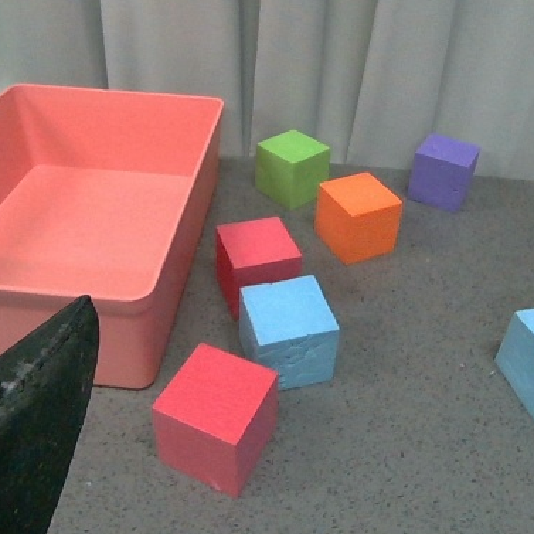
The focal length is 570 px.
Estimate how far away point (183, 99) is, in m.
0.62
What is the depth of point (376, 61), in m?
0.63
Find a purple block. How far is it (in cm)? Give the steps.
Location: (444, 165)
Opposite edges: (432, 204), (451, 139)
Apparent size = sqrt((451 - 432)**2 + (204 - 139)**2) = 68 px
Physical size ~ 7.8 cm
Depth = focal length * physical size / apparent size = 570 * 7.8 / 68 = 65.4 cm
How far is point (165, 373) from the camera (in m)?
0.44
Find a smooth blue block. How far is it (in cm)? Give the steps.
Location: (286, 323)
Opposite edges: (279, 281), (298, 386)
Apparent size = sqrt((298 - 279)**2 + (386 - 281)**2) = 107 px
Physical size ~ 8.0 cm
Depth = focal length * physical size / apparent size = 570 * 8.0 / 107 = 42.6 cm
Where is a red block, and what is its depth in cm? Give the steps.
Location: (217, 408)
Opposite edges: (185, 473), (242, 359)
Apparent size = sqrt((242 - 185)**2 + (473 - 359)**2) = 127 px
Physical size ~ 8.0 cm
Depth = focal length * physical size / apparent size = 570 * 8.0 / 127 = 35.9 cm
